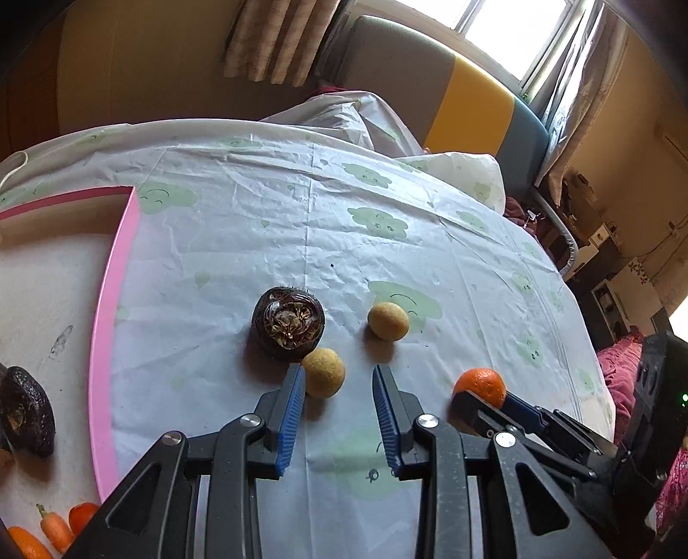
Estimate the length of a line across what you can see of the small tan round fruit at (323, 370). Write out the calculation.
Real size: about 2.8 cm
Edges: (320, 348), (329, 398)
Size in the image = sqrt((329 - 320)^2 + (398 - 348)^2) = 51 px
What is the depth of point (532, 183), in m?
1.048
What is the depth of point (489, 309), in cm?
25.0
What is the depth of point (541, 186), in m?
1.041
